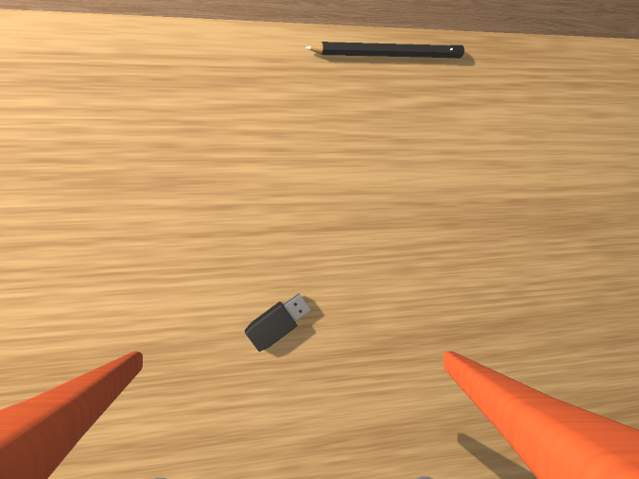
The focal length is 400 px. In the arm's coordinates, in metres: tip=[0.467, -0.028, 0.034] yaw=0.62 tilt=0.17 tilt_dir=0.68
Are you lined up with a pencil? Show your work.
Pencil: at (388, 49)
Going straight down, the gripper lands at: (262, 288)
Offset right in the picture ≈ 0.076 m
Offset up in the picture ≈ 0.143 m
Picture right, in the arm's axes = (cos(yaw), sin(yaw)) = (cos(0.62), sin(0.62)) = (0.814, 0.581)
Picture up, in the arm's axes = (-sin(yaw), cos(yaw)) = (-0.581, 0.814)
Move = offset right × picture right + offset up × picture up = 0.076 × (0.814, 0.581) + 0.143 × (-0.581, 0.814) = (-0.021, 0.161) m
Goal = tip + move = (0.467, -0.028) + (-0.021, 0.161) = (0.446, 0.133) m
Distance to move = √((-0.021)² + 0.161²) = 0.162 m
Lined up (within 0.02 m)? 0.162 ≥ 0.02, so no
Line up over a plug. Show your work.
Plug: at (276, 322)
Going straight down, the gripper lands at: (262, 288)
Offset right in the picture ≈ 0.007 m
Offset up in the picture ≈ -0.019 m
Picture right, in the arm's axes = (cos(yaw), sin(yaw)) = (cos(0.62), sin(0.62)) = (0.814, 0.581)
Picture up, in the arm's axes = (-sin(yaw), cos(yaw)) = (-0.581, 0.814)
Move = offset right × picture right + offset up × picture up = 0.007 × (0.814, 0.581) + (-0.019) × (-0.581, 0.814) = (0.017, -0.011) m
Goal = tip + move = (0.467, -0.028) + (0.017, -0.011) = (0.484, -0.039) m
Distance to move = √(0.017² + (-0.011)²) = 0.02025 m
Lined up before the move (within 0.02 m)? 0.02025 ≥ 0.02, so no
